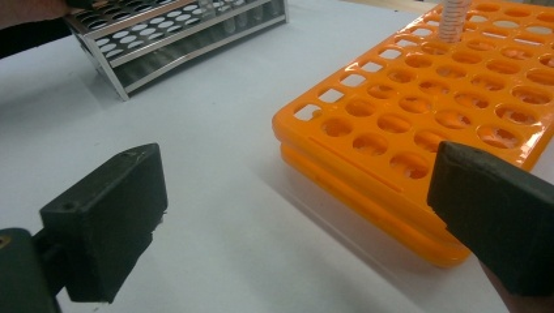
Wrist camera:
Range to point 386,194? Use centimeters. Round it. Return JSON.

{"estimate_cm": 13}

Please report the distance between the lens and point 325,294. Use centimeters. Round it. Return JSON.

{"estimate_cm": 15}

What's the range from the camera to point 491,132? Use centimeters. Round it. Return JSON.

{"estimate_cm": 15}

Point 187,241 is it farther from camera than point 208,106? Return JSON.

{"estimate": false}

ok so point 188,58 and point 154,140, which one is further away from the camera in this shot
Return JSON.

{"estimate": "point 188,58"}

